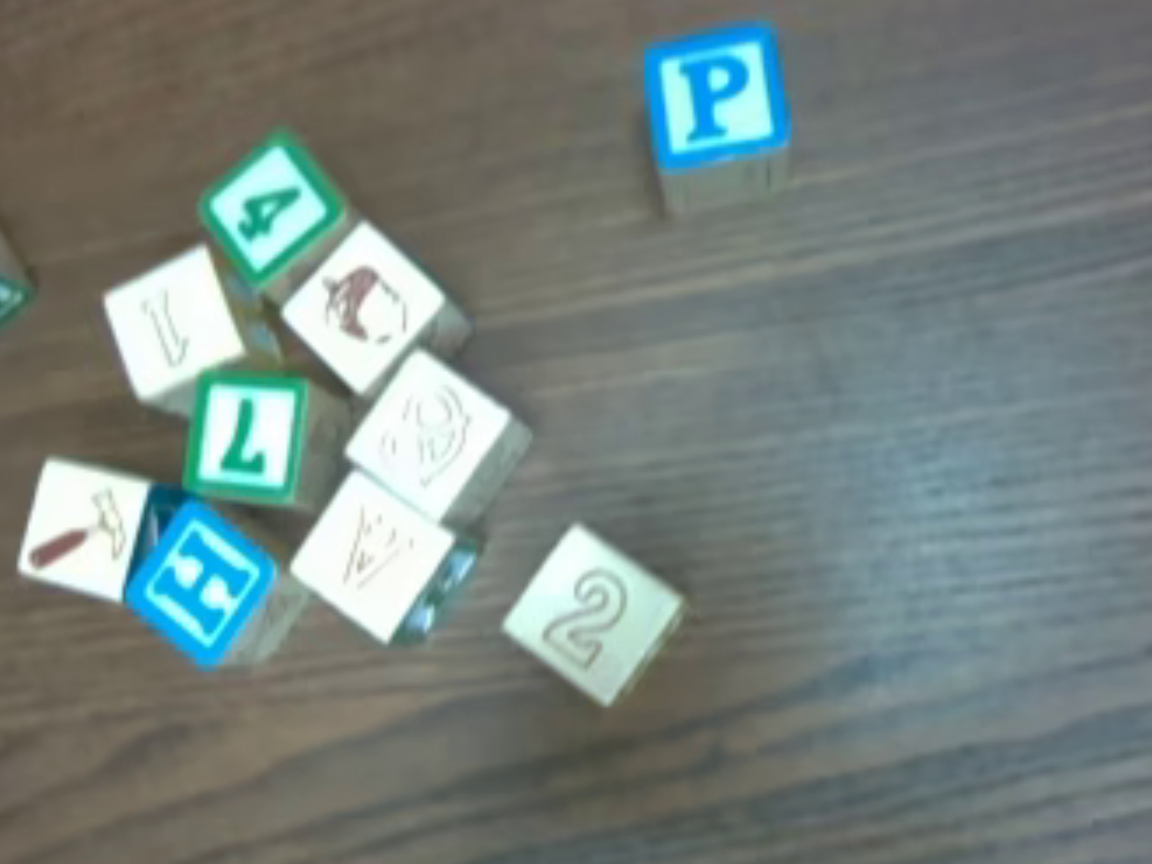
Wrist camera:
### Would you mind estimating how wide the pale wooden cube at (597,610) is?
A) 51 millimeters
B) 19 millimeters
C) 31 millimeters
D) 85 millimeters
C

